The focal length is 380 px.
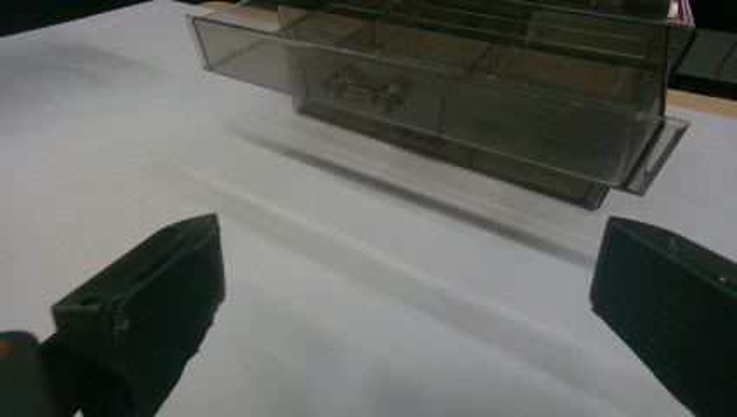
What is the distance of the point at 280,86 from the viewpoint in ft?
0.673

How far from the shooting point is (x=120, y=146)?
10.98 inches

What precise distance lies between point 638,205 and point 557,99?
0.147 m

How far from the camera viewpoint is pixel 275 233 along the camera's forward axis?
0.214 m

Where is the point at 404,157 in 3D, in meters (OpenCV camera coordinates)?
(0.026, -0.036, 0.269)

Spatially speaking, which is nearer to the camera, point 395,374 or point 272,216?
point 395,374

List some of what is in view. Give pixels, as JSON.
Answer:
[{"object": "small clear handle", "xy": [365, 86]}]

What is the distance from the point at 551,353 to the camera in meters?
0.162

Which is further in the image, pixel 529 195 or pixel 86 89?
pixel 86 89

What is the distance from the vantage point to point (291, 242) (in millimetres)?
210

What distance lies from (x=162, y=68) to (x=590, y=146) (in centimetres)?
39.9

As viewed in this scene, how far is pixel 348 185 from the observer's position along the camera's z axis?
24.6cm

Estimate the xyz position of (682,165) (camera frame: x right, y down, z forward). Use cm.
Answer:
(22.2, -3.0, 26.5)

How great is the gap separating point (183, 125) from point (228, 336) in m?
0.200

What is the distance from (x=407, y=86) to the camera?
168 mm

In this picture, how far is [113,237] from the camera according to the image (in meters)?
0.212

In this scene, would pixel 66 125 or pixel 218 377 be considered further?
pixel 66 125

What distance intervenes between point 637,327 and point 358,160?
20.6 centimetres
